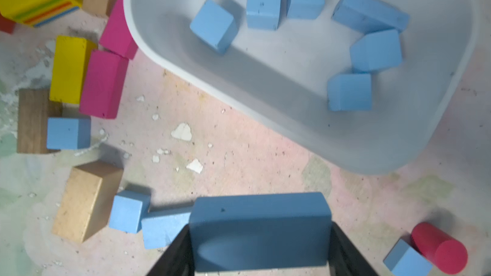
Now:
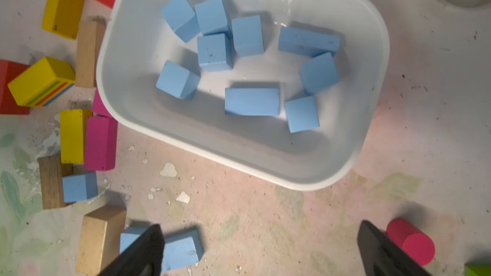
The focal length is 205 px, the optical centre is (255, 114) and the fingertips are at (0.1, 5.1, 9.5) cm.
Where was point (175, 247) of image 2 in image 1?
[179, 221]
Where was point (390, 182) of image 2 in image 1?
[423, 184]
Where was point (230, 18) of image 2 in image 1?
out of view
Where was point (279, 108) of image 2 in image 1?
[322, 84]
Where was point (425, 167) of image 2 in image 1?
[460, 174]
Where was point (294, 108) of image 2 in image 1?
[346, 84]
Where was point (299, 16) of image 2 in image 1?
out of view
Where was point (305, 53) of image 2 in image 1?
[361, 27]
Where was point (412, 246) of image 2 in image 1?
[445, 253]
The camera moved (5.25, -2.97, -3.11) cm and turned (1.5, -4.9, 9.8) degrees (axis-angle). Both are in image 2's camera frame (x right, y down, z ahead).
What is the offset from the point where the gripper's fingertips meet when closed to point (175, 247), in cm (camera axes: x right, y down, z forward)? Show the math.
In image 1: (179, 221)
Lens distortion: small
Without the rotation = (179, 221) rotated by (-1.5, 4.9, -9.8) degrees = (217, 235)
Parallax in x = 217 − 175 = 42 px
Pixels from centre = 217 − 255 = -38 px
Depth = (focal length × move right − pixels from centre × move ahead) ÷ parallax = (205 × 5.25 − (-38) × (-3.11)) ÷ 42 = (1076.25 − 118.18) ÷ 42 = 958.07 ÷ 42 = 22.8 cm
Right of the camera ≈ -9.0 cm
Down from the camera ≈ 13.9 cm
Offset = (right, down, depth) − fingertips = (-9.0, 13.9, 22.8) − (0.1, 5.1, 9.5) = (-9.1, 8.8, 13.3) cm
Would closing now pinch that exact spot? no
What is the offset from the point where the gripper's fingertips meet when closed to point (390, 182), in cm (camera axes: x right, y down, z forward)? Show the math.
In image 1: (423, 184)
Lens distortion: small
Without the rotation = (423, 184) rotated by (-1.5, 4.9, -9.8) degrees = (467, 162)
Parallax in x = 467 − 390 = 77 px
Pixels from centre = 467 − 255 = 212 px
Depth = (focal length × move right − pixels from centre × move ahead) ÷ parallax = (205 × 5.25 − 212 × (-3.11)) ÷ 77 = (1076.25 − (-659.32)) ÷ 77 = 1735.57 ÷ 77 = 22.5 cm
Right of the camera ≈ 14.8 cm
Down from the camera ≈ 7.0 cm
Offset = (right, down, depth) − fingertips = (14.8, 7.0, 22.5) − (0.1, 5.1, 9.5) = (14.7, 1.9, 13.0) cm
Would closing now pinch that exact spot? no
